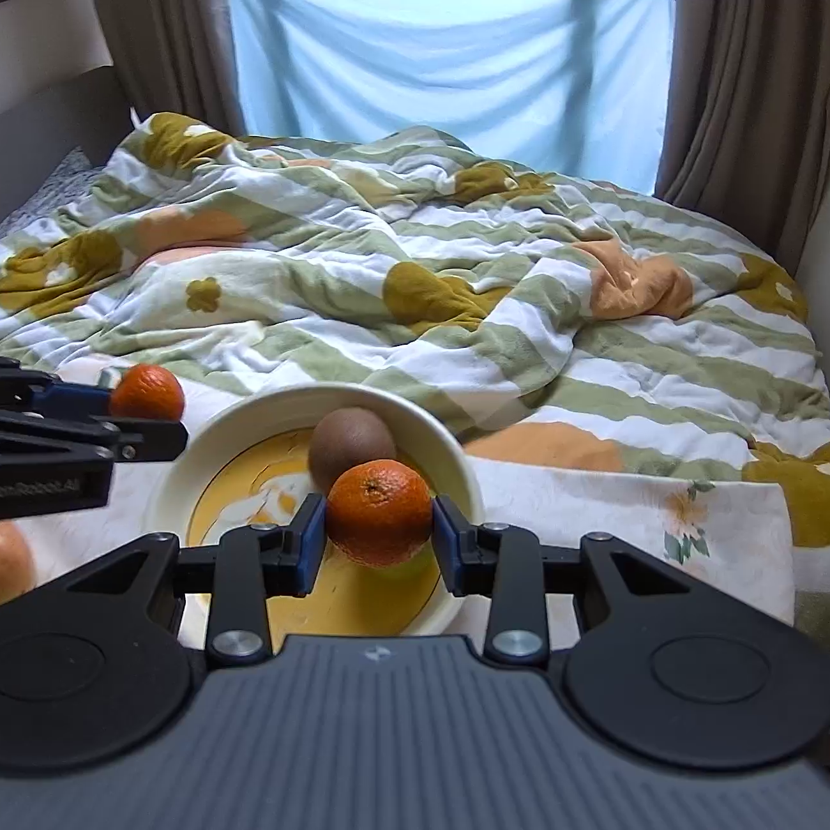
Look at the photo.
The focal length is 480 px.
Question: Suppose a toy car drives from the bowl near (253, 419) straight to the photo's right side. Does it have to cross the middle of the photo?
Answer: Yes

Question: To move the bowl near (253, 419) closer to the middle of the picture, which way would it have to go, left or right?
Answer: Right

